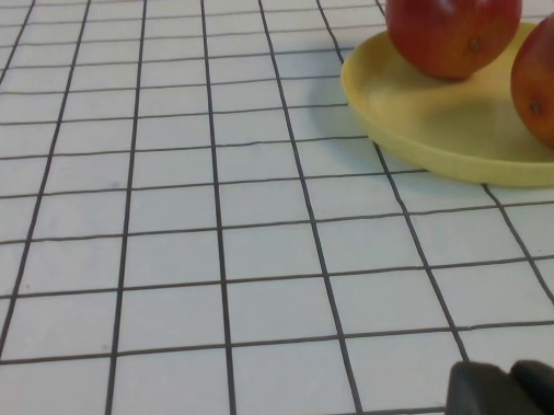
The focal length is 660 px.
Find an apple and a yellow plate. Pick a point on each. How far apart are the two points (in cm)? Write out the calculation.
Apple: at (450, 38), depth: about 40.6 cm
Yellow plate: at (460, 130), depth: about 40.4 cm
Gap across the image: about 5.6 cm
Depth gap = 40.6 - 40.4 = 0.2 cm
Straight-line distance = sqrt(gap across the image^2 + depth gap^2) = sqrt(5.6^2 + 0.2^2) = 5.6 cm
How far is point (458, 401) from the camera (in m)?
0.108
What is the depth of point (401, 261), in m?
0.325
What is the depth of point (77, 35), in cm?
53.1
